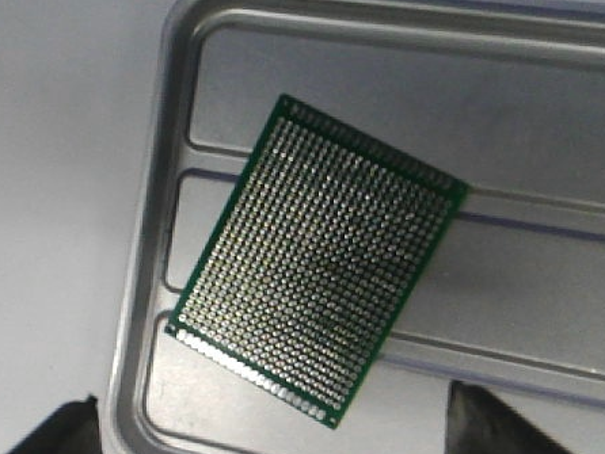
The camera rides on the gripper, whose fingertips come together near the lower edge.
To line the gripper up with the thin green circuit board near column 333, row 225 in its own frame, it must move 1.2 cm up.
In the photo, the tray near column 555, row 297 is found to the right of the gripper.
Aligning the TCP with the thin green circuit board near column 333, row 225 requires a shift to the right.
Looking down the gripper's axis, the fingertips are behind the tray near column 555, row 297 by 7.1 cm.
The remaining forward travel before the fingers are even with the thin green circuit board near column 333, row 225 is 8.8 cm.
